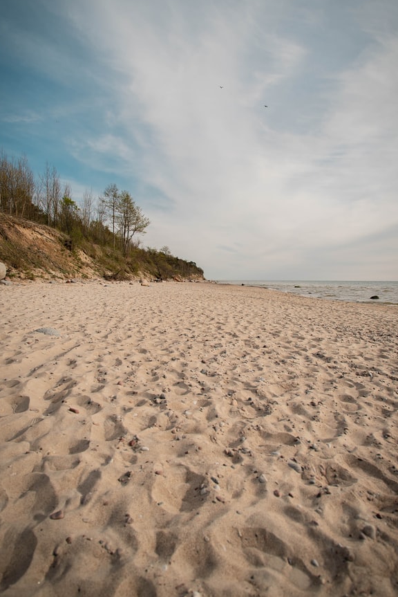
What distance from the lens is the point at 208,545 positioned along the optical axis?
74.7 inches

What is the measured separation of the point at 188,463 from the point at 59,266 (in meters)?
22.5

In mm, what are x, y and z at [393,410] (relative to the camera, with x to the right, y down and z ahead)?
(2799, 1595, 3801)

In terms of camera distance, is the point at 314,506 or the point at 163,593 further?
the point at 314,506

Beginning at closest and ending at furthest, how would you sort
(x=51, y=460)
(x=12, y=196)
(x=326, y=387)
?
1. (x=51, y=460)
2. (x=326, y=387)
3. (x=12, y=196)

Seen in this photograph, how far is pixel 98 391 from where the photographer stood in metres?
3.88

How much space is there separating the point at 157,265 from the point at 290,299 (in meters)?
31.3

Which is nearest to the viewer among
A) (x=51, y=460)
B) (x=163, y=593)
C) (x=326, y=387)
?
(x=163, y=593)

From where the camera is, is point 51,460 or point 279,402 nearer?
point 51,460

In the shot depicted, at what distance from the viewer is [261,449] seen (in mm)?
2921

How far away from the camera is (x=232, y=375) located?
4.67 meters

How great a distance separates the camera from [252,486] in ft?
7.98

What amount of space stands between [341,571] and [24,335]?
6305mm

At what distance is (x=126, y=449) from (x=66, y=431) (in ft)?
2.45

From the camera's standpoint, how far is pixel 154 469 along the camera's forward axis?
2.54 m

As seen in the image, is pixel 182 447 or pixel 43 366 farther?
pixel 43 366

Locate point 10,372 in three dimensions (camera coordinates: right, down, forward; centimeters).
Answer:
(-292, 113, 417)

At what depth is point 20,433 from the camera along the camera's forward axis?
293 centimetres

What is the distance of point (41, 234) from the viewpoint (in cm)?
2245

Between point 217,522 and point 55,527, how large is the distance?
1.14m

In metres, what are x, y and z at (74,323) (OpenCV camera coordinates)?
(-3.45, 0.66, 7.34)

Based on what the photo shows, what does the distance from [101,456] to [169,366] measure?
229 cm

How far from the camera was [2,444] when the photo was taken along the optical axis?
2.70m
